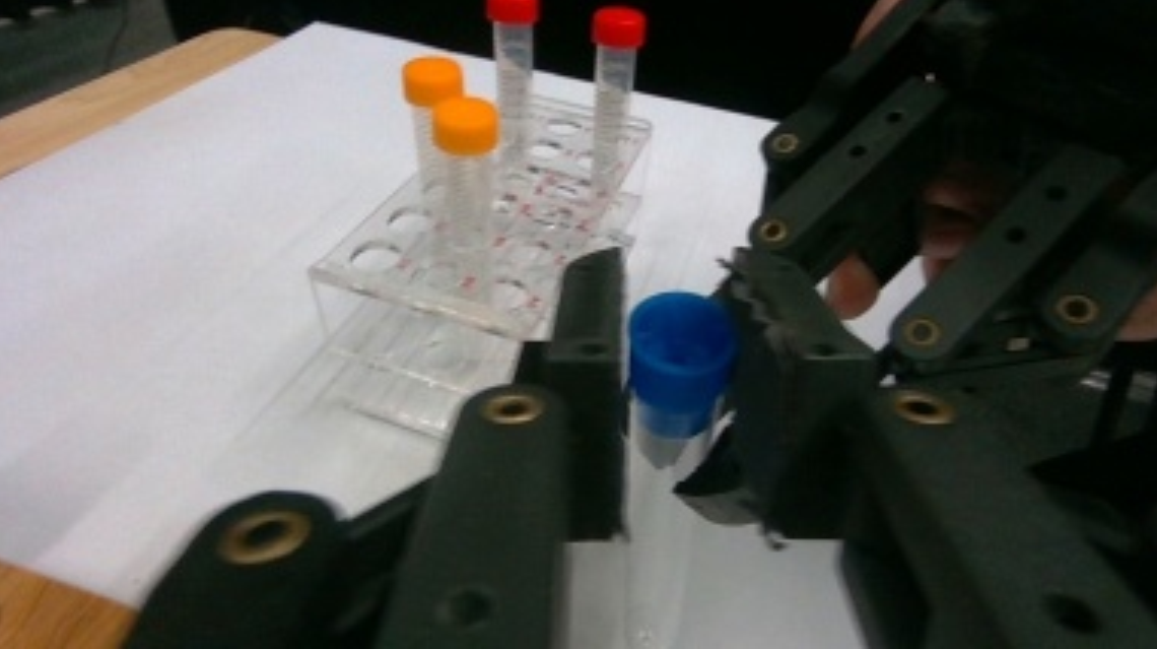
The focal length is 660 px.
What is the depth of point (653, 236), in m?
0.371
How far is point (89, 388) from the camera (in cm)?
26.0
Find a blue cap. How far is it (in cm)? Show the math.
Pixel: (680, 321)
Opposite edges: (683, 294), (683, 437)
Apparent size = 437 − 294 = 143 px
Real size ≈ 2.3 cm
Distance from the camera = focal length × real size ÷ apparent size = 660 × 2.3 ÷ 143 = 10.6 cm
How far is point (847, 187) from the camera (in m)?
0.133
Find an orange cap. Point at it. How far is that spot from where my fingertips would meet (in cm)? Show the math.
Where the fingertips would meet: pixel (671, 328), depth ≈ 11.4 cm
Orange cap: pixel (464, 117), depth ≈ 20.8 cm
Ahead = object depth − fingertip depth = 20.8 − 11.4 = 9.4 cm
Right of the fingertips ≈ -5.7 cm
Down from the fingertips ≈ -6.0 cm
Straight-line distance = √(ahead² + right² + down²) = √(9.4² + (-5.7)² + (-6.0)²) = 12.5 cm
